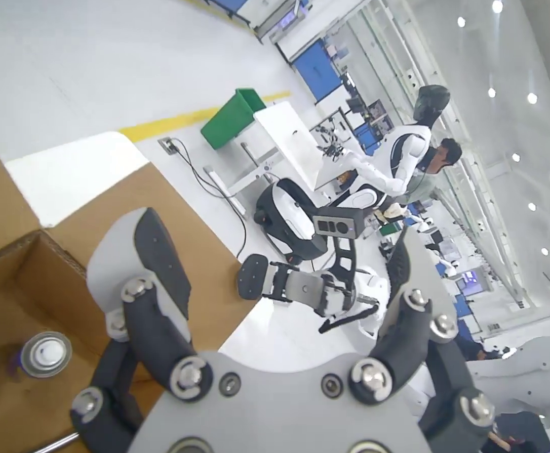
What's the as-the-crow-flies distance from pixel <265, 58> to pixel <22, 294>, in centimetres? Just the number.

563.3

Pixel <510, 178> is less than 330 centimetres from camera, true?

No.

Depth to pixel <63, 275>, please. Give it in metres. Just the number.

0.248

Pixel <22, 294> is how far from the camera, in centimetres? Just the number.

29.7

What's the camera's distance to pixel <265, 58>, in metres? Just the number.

4.698

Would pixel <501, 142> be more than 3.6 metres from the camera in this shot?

Yes.

